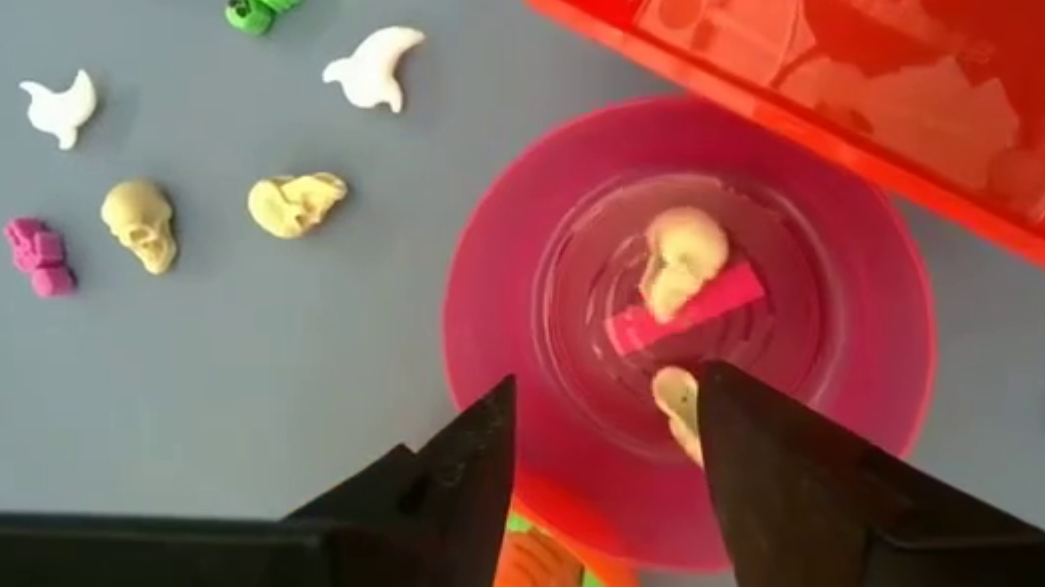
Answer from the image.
Query: Which image half, left or right, should the arm drop a lid in so it is on the other side from the part of the pink bowl at (831, 337)?
[A] left
[B] right
Result: [A]
Query: Which half, bottom or top, does the cream skull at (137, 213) occupy after the frame is given a three-quarter turn clockwise?
[A] bottom
[B] top
Result: [A]
